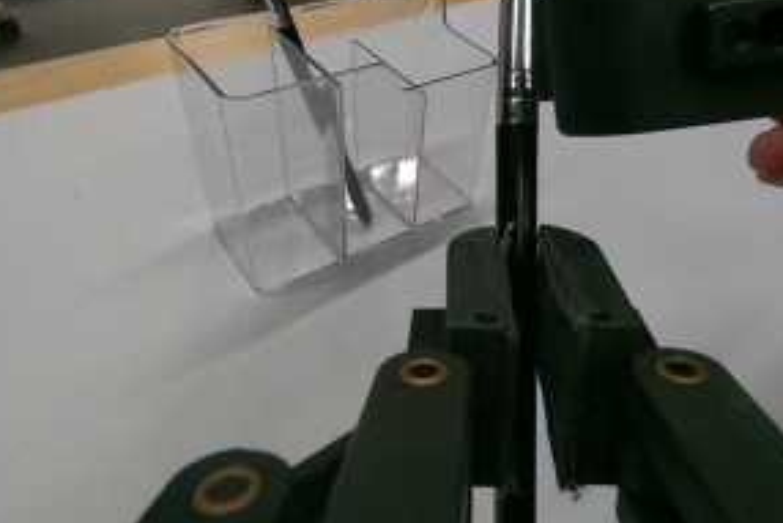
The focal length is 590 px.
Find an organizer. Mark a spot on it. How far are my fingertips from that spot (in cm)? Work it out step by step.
Where the fingertips would meet: at (512, 277), depth ~ 11.2 cm
Organizer: at (365, 102), depth ~ 23.1 cm
Ahead = object depth - fingertip depth = 23.1 - 11.2 = 11.9 cm
Right of the fingertips ~ -4.6 cm
Down from the fingertips ~ -6.1 cm
Straight-line distance = sqrt(ahead**2 + right**2 + down**2) = sqrt(11.9**2 + (-4.6)**2 + (-6.1)**2) = 14.1 cm
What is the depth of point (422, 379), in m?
0.068
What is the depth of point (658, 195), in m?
0.354
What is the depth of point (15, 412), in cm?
21.3
